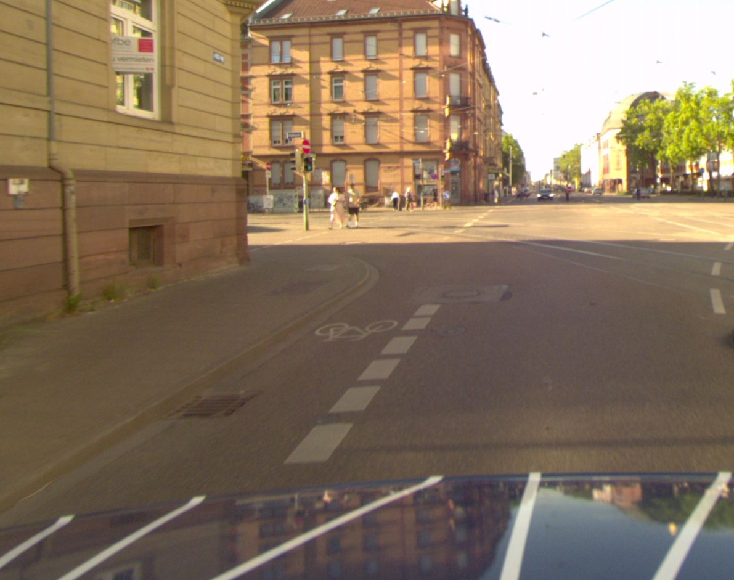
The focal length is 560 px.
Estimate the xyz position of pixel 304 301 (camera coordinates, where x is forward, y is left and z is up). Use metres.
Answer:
(9.28, 0.80, -0.14)

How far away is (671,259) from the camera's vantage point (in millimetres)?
14542

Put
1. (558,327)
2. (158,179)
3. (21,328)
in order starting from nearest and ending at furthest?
(21,328)
(558,327)
(158,179)

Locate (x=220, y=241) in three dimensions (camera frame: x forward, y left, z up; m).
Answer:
(11.45, 2.43, 0.94)

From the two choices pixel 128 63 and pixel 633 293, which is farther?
pixel 633 293

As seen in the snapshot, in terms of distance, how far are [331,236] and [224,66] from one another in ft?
32.8

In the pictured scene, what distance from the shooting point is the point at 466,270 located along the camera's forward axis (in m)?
11.2

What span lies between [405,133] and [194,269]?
4064 centimetres

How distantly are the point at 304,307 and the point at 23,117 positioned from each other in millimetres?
3857

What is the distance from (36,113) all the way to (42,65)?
0.59 metres

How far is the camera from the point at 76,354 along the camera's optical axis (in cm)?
709

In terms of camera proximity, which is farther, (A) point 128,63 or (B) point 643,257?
(B) point 643,257

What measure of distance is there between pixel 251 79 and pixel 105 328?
50.4 m

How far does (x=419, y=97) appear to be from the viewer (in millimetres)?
47930

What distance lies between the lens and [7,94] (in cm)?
720

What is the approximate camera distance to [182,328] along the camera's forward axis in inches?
314

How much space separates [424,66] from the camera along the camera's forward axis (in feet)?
154

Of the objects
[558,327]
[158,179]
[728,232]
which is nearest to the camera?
[558,327]

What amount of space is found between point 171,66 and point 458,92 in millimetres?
41211

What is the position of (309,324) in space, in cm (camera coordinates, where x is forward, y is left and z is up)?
(771, 59, -40)

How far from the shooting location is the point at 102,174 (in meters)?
8.75

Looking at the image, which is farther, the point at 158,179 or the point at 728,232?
the point at 728,232

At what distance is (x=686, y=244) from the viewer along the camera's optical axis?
61.2 ft
